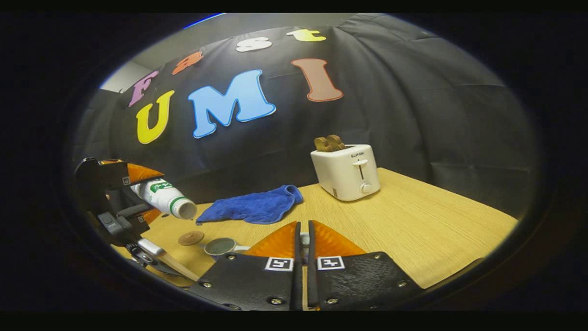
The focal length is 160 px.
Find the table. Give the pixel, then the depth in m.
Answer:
[420,229], 0.175 m

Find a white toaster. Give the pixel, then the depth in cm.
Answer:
[346, 173], 34.4 cm

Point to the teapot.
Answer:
[220,246]

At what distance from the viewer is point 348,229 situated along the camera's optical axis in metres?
0.26

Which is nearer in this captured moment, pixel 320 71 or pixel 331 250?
pixel 331 250

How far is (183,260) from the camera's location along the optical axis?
0.23 m

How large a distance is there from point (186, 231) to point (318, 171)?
0.51 meters

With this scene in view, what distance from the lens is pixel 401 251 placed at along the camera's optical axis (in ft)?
0.50

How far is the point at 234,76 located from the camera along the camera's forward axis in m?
0.54

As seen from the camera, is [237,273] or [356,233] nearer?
[237,273]

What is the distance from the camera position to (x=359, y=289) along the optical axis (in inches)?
1.68

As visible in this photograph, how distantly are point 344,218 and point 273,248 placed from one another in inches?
10.28

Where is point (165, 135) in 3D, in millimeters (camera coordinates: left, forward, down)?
(637, 598, -188)

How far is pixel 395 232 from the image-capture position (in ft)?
0.65

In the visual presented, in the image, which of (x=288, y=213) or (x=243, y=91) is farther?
(x=243, y=91)

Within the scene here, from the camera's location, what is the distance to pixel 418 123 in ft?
1.40

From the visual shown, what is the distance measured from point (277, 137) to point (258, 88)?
9.17 inches

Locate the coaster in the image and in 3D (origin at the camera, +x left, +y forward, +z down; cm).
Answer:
(191, 238), at (30.2, 34.9, 23.5)

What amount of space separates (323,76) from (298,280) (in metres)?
0.67

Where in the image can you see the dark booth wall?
(420,109)

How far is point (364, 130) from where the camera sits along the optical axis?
1.914 feet

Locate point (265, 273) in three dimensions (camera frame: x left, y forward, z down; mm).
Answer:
(13, 58, 57)
